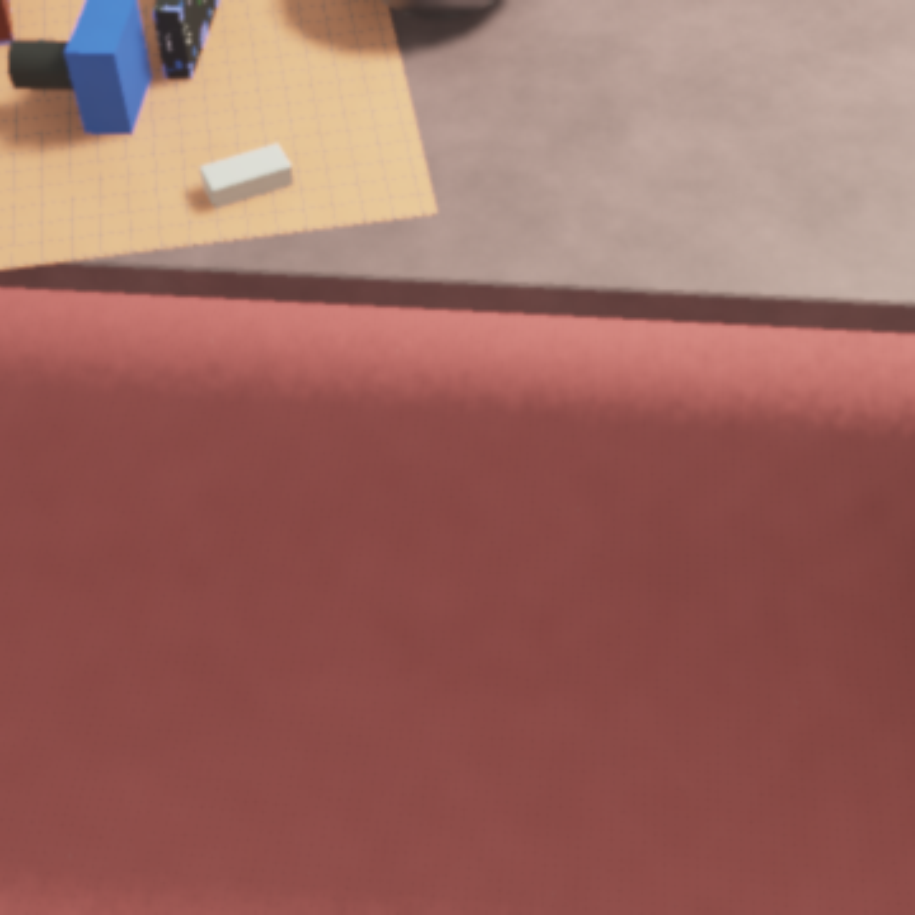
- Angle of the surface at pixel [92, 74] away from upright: 0°
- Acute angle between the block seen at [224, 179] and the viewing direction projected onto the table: 67°
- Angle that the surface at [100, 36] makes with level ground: 0°
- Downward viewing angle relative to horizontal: 50°
